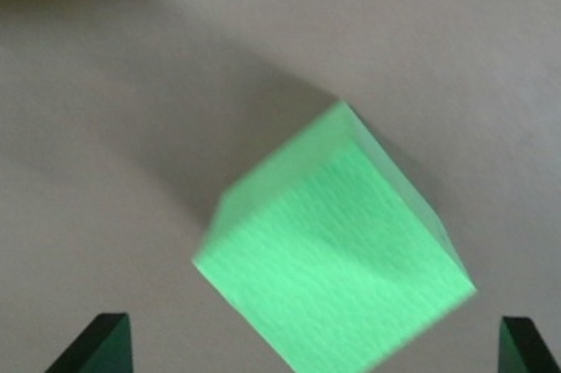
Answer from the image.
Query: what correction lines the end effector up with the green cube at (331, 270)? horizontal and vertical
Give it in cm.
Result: 0.4 cm to the right, 1.5 cm up
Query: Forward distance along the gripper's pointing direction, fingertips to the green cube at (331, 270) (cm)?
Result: ~2.0 cm
